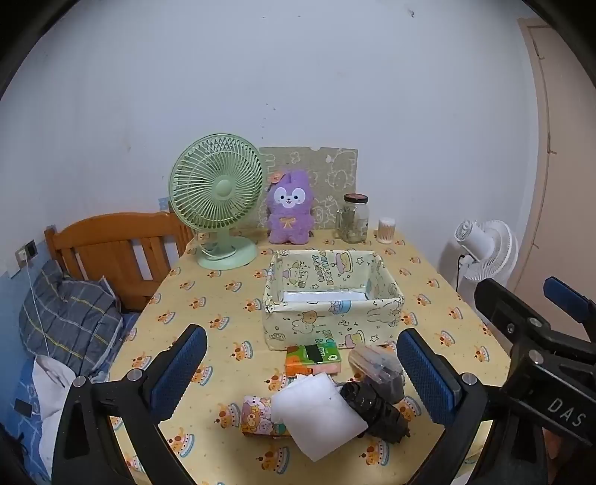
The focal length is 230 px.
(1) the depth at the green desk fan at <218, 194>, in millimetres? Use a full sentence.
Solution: The depth of the green desk fan at <218, 194> is 423 millimetres.
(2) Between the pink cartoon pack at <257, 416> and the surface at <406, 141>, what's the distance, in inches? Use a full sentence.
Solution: The straight-line distance between the pink cartoon pack at <257, 416> and the surface at <406, 141> is 33.0 inches.
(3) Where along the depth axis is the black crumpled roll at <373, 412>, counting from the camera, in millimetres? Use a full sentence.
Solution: The black crumpled roll at <373, 412> lies at roughly 202 millimetres from the camera.
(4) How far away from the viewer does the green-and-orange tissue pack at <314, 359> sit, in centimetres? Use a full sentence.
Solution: The distance from the camera to the green-and-orange tissue pack at <314, 359> is 27.6 centimetres.
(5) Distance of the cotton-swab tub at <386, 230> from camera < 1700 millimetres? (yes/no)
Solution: yes
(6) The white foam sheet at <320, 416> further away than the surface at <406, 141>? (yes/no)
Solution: no
